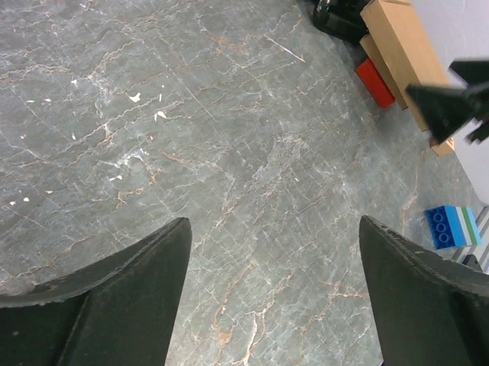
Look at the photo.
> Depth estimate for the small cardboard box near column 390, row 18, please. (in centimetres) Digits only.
46.9
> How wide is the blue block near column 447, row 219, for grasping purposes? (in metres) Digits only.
0.062
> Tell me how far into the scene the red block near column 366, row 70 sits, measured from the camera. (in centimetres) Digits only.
52.5
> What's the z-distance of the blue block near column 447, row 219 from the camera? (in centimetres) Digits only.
50.6
